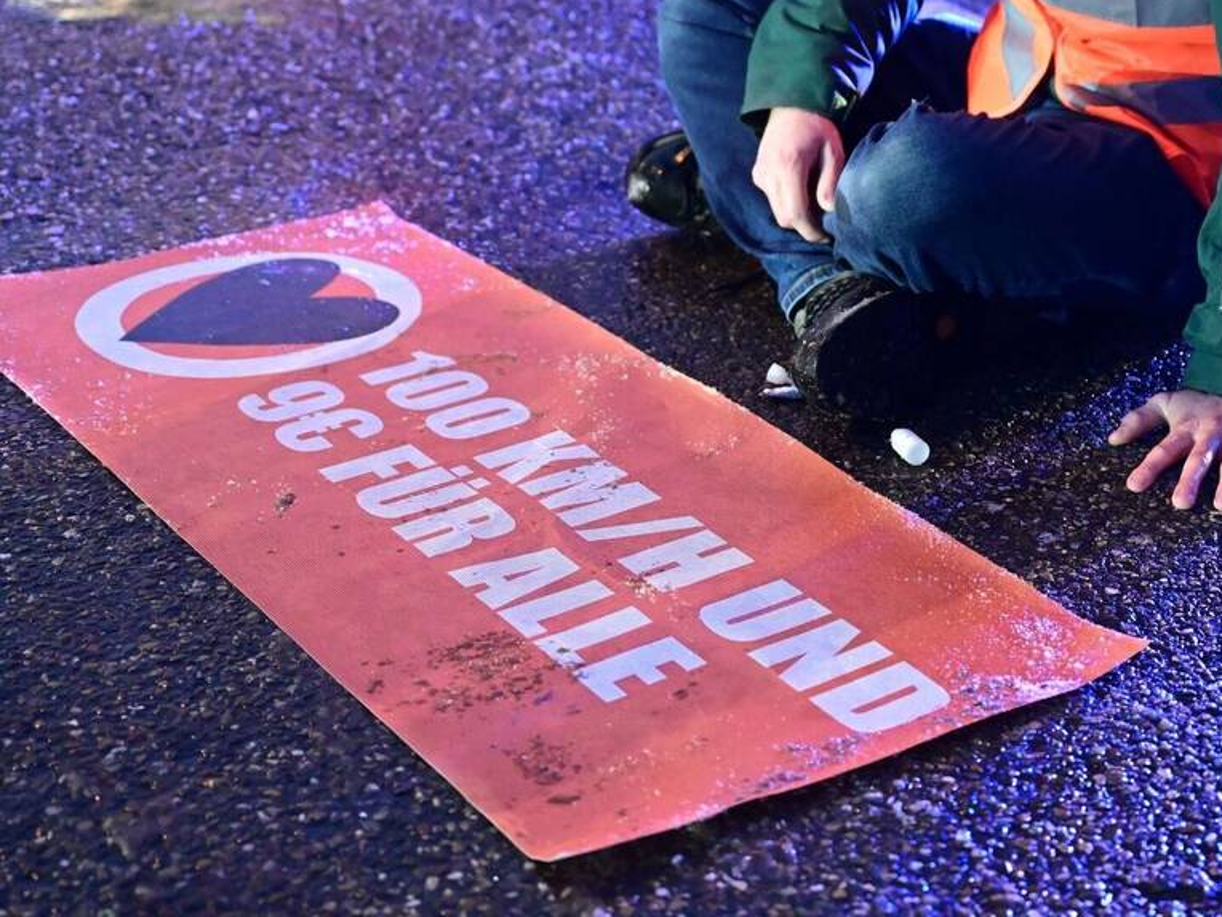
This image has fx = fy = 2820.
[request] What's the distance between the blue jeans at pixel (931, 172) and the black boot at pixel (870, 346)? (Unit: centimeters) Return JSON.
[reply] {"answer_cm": 19.7}
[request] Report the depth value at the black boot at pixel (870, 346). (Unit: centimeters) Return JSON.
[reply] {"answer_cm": 301.6}
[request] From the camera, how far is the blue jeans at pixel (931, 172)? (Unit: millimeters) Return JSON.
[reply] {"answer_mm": 2981}
